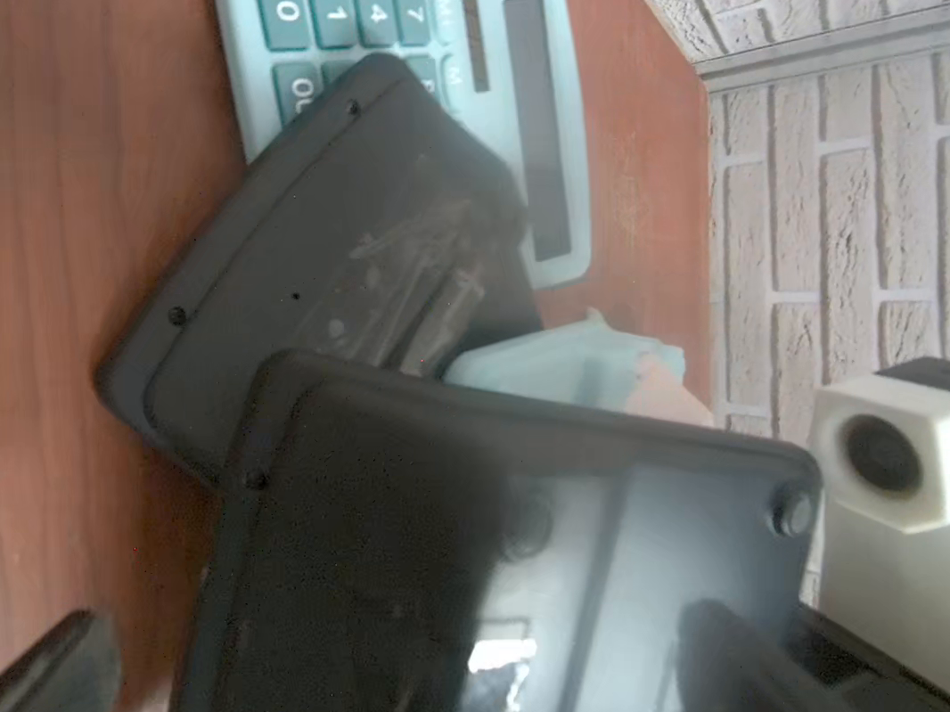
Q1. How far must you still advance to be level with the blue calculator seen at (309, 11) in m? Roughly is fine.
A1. Counting only the direction the gripper points, the blue calculator seen at (309, 11) is ahead of the jaw tips by 0.13 m.

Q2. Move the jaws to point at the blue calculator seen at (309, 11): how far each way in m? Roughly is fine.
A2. The lateral and vertical move bringing the gripper in line with the blue calculator seen at (309, 11) is 0.03 m to the left and 0.08 m up.

